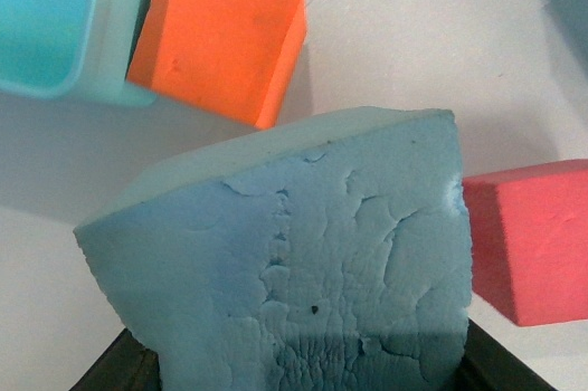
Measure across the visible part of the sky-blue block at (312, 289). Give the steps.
True span ≈ 5.9 cm
Endpoints: (117, 313), (470, 270)
Apparent span = √((470 − 117)² + (313 − 270)²) = 356 px
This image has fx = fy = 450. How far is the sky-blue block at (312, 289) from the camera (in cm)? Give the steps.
Depth = focal length × true span / apparent span = 450 × 5.9 / 356 = 7.5 cm
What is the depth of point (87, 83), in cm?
16.2
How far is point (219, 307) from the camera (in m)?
0.073
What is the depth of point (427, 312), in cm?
7.4
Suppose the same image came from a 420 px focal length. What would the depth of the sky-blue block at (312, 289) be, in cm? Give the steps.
Depth = focal length × true span / apparent span = 420 × 5.9 / 356 = 7.0 cm
